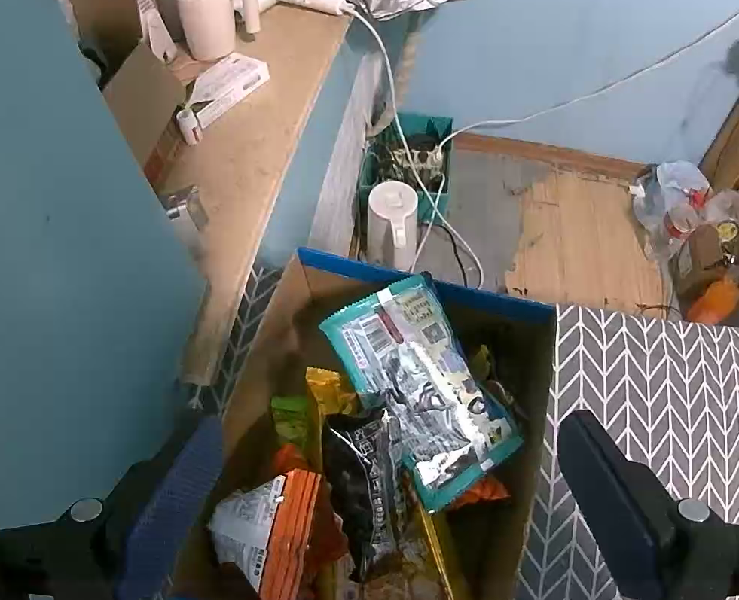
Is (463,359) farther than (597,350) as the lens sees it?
No

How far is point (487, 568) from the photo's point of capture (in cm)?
29.9

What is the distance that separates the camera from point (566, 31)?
1.03m

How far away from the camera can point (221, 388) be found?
425 millimetres

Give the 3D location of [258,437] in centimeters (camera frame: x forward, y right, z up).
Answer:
(37.0, -9.3, -11.5)

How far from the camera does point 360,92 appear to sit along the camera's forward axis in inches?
43.75

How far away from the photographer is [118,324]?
1.043 feet

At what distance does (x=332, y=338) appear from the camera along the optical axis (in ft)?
1.03

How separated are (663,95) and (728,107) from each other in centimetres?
24.5

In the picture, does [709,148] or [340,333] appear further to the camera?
[709,148]

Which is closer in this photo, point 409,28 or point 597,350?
point 597,350

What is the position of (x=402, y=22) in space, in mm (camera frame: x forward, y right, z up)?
(1032, 81, 708)

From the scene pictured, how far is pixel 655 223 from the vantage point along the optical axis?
1.24 metres

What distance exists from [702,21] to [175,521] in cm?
145.6

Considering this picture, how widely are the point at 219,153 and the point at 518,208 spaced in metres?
1.06

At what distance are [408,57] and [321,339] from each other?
94.1 cm

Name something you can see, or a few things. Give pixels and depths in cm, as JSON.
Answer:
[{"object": "white kettle", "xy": [391, 224], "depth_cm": 105.0}, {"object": "orange box", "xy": [285, 540], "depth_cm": 22.6}, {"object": "grey chevron-patterned table", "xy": [692, 405], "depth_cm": 39.5}, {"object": "black pack", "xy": [364, 473], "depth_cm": 23.5}, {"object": "teal pack", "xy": [429, 382], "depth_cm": 30.9}, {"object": "wooden shelf", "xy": [254, 141], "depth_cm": 54.3}]

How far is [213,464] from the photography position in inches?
3.99
